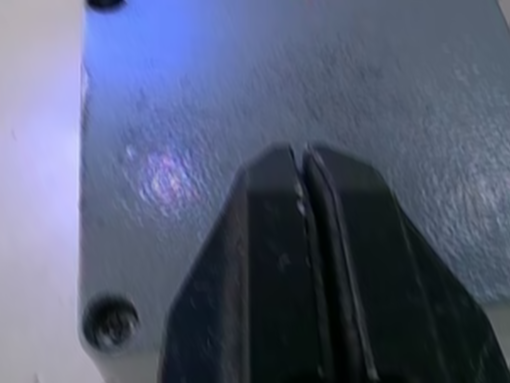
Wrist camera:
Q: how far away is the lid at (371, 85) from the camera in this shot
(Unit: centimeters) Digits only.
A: 10.9
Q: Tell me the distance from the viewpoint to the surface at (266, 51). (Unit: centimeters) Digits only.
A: 11.2
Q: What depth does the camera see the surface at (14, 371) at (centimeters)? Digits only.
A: 13.5
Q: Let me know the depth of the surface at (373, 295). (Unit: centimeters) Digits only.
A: 6.7
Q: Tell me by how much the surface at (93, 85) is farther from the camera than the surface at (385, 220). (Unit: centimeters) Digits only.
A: 2.8
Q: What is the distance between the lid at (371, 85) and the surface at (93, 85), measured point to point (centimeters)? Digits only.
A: 4.6
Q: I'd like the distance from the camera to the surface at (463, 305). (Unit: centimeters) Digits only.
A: 7.1
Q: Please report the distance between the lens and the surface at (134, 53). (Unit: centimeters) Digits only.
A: 11.3
